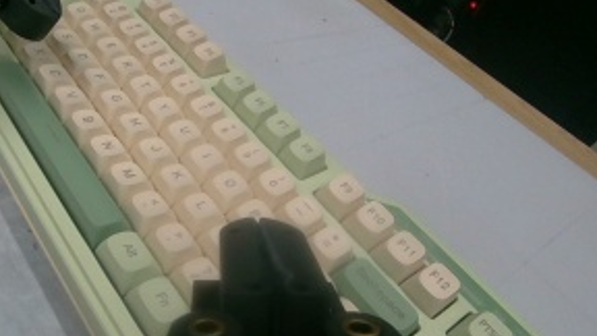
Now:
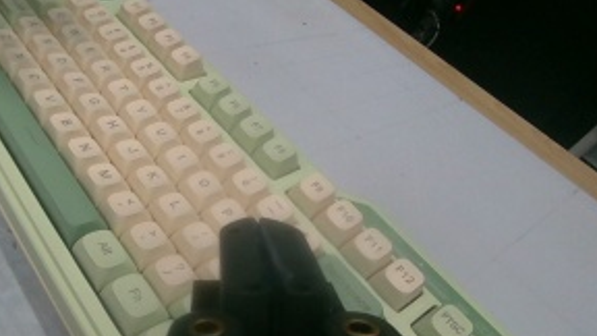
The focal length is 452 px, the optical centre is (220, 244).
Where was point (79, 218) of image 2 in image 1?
[103, 219]
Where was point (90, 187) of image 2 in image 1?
[113, 187]
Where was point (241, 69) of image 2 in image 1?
[261, 66]
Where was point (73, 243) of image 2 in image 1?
[97, 245]
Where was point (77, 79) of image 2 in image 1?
[98, 75]
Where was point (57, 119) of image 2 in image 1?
[78, 116]
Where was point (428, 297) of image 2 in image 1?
[463, 304]
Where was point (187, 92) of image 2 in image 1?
[210, 89]
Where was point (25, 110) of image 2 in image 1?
[46, 107]
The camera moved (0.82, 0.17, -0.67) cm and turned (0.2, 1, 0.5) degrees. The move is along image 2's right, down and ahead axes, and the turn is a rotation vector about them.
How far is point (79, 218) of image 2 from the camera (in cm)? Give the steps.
Same point in image 1: (103, 219)
Lens distortion: small
Corrected for the turn = (103, 219) rotated by (-0.2, -1, -0.5) degrees = (94, 222)
Disparity in x = 94 - 79 = 15 px
Pixels from centre = 94 - 220 = -126 px
Depth = (focal length * move right - pixels from centre * move ahead) / disparity = (452 * 0.82 - (-126) * (-0.67)) / 15 = (370.64 - 84.42) / 15 = 286.22 / 15 = 19.1 cm
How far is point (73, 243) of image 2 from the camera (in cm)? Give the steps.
Same point in image 1: (97, 245)
Lens distortion: small
Corrected for the turn = (97, 245) rotated by (-0.2, -1, -0.5) degrees = (89, 248)
Disparity in x = 89 - 73 = 16 px
Pixels from centre = 89 - 220 = -131 px
Depth = (focal length * move right - pixels from centre * move ahead) / disparity = (452 * 0.82 - (-131) * (-0.67)) / 16 = (370.64 - 87.77) / 16 = 282.87 / 16 = 17.7 cm
